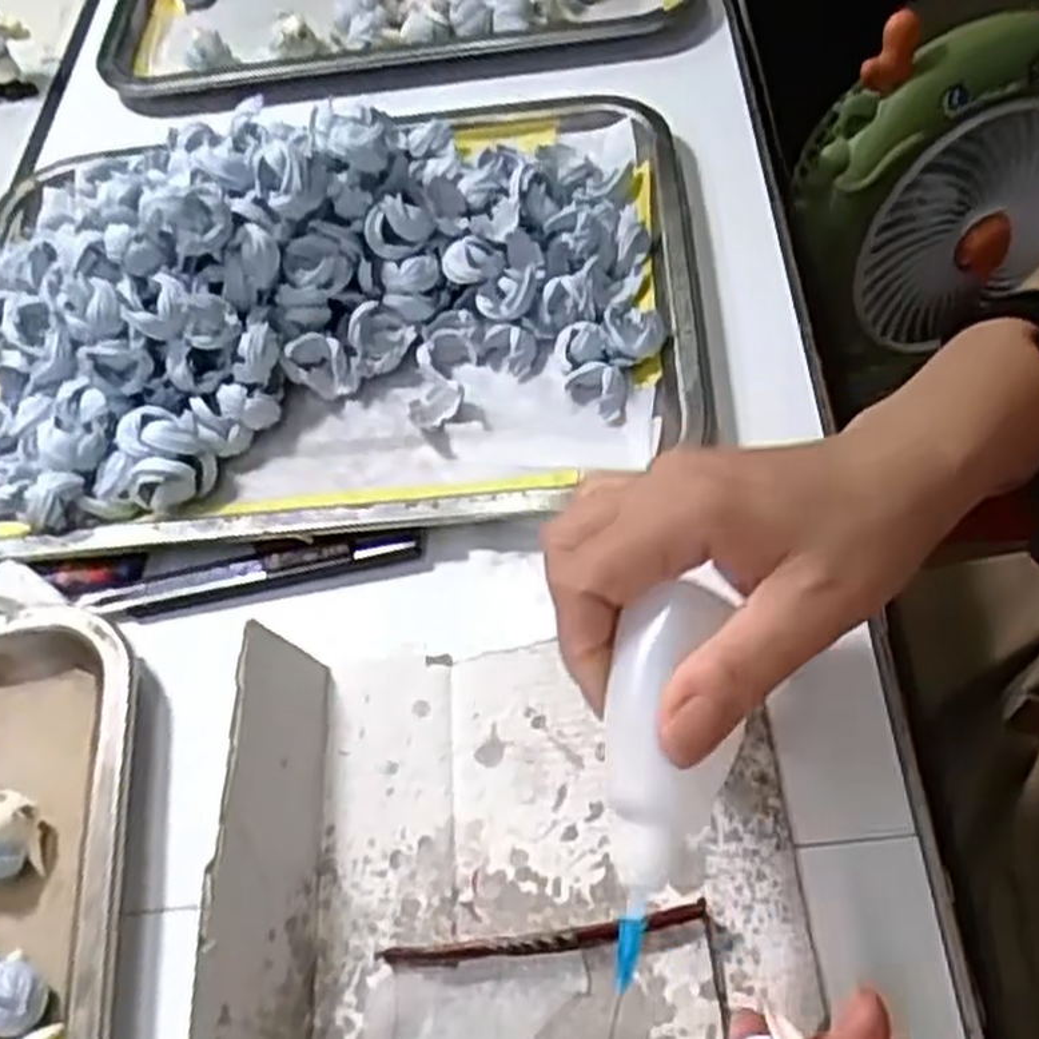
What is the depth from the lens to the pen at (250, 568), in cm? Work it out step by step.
Opposite edges: (86, 609), (421, 535)
True size parallel to the image plane ≈ 13.4 cm
Apparent size = √((421 - 86)² + (609 - 535)²) = 343 px
Focal length ≈ 1040 px
Depth = focal length · true size / apparent size = 1040 · 13.4 / 343 = 40.6 cm
